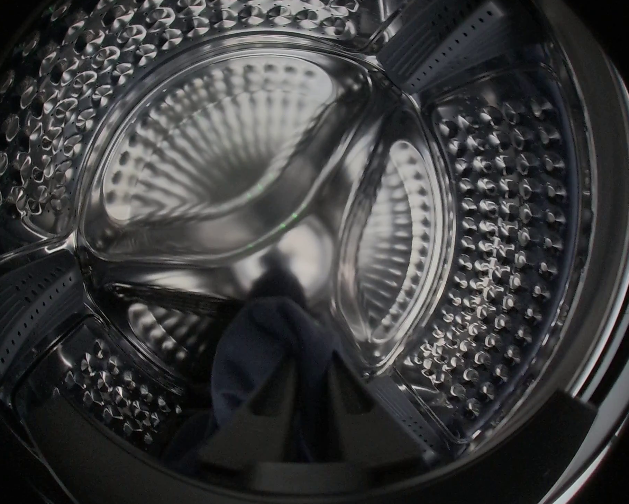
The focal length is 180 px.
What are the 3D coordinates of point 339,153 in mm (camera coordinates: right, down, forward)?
(24, -93, 156)

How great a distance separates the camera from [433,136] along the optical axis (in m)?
0.192

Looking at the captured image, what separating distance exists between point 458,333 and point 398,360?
111 millimetres

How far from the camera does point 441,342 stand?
226mm

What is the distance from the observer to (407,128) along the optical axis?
0.613 feet

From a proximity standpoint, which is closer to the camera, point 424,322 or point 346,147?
point 346,147

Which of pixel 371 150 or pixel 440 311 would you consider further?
pixel 440 311

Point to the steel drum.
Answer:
(501, 215)

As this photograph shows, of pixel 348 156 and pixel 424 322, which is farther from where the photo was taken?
pixel 424 322

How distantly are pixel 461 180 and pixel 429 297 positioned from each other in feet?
0.599

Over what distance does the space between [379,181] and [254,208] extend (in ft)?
0.435

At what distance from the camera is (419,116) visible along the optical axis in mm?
179

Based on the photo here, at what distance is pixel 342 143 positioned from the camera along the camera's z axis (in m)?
0.156

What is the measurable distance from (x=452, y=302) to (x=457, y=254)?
0.244 feet

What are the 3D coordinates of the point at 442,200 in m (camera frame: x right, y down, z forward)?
(0.191, -0.077, 0.230)

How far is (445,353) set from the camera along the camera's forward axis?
0.214 metres

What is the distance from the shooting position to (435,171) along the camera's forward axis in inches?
8.50

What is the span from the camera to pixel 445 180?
0.215m
